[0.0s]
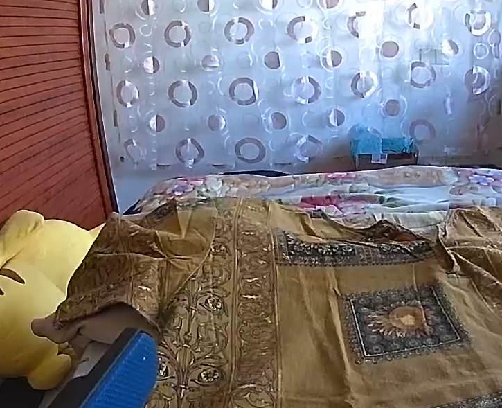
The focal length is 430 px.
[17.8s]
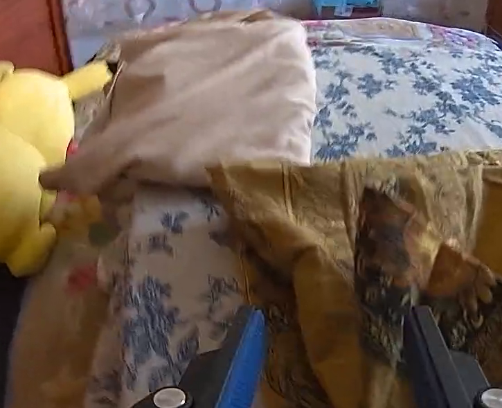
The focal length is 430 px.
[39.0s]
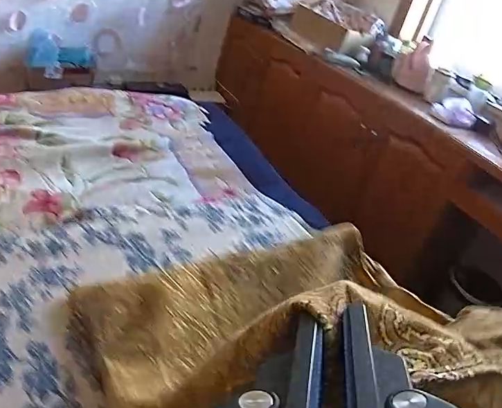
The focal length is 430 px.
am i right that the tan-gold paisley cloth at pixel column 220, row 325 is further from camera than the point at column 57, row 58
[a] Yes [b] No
[b]

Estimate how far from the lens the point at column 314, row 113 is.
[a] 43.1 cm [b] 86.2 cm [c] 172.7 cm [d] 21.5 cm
[c]

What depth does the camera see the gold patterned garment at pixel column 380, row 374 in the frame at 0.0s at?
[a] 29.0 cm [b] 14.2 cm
[a]

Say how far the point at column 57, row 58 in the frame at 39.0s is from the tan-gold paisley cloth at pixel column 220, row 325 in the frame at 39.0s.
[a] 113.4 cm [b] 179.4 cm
[b]

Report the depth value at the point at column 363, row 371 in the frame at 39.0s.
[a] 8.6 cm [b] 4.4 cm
[a]

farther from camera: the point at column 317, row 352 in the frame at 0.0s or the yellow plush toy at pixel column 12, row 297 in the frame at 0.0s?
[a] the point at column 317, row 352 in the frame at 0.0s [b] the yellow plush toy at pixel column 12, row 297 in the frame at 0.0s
[b]

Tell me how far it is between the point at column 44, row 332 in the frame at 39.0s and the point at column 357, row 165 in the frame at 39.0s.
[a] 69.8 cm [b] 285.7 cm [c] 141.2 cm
[c]

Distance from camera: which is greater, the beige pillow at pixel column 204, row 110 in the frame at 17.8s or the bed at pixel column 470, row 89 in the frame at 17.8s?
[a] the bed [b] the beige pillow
[a]

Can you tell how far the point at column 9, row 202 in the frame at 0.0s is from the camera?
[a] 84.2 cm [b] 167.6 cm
[a]

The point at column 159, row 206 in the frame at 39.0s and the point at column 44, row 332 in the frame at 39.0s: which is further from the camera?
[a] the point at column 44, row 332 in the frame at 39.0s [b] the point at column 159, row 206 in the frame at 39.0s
[b]

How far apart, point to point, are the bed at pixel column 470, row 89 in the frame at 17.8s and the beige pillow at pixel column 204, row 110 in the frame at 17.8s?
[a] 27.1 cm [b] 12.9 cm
[a]

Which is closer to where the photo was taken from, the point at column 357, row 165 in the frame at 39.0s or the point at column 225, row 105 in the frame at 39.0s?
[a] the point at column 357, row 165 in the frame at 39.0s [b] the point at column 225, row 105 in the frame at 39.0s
[a]

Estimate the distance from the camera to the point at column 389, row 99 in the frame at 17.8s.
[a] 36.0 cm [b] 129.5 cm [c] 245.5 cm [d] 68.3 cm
[a]

